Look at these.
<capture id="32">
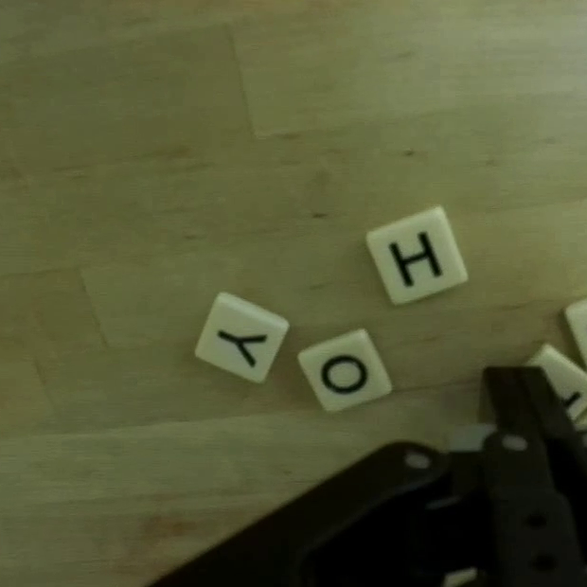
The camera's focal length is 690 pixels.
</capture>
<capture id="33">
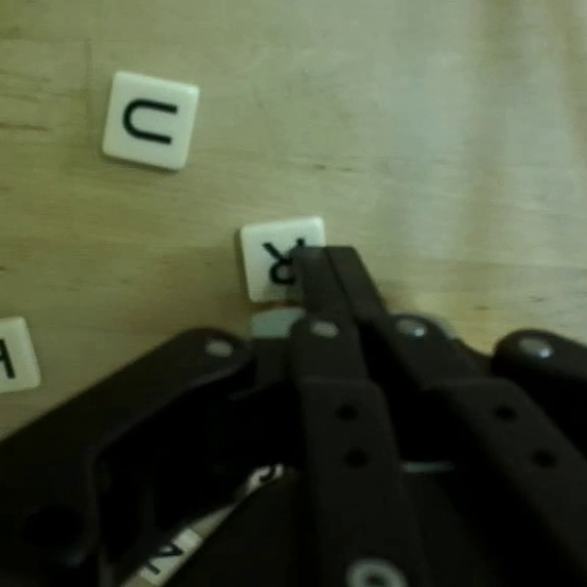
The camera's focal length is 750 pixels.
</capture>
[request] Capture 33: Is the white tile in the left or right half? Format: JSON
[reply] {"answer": "left"}
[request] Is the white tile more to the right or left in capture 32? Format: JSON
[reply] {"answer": "right"}
